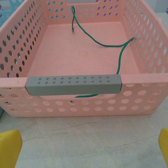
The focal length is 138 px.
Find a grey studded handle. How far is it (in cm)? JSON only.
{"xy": [73, 84], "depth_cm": 11.1}
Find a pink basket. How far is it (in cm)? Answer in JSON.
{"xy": [82, 63], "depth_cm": 25.2}
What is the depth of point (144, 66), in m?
0.212
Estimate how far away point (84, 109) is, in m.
0.164
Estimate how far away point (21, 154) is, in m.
0.157
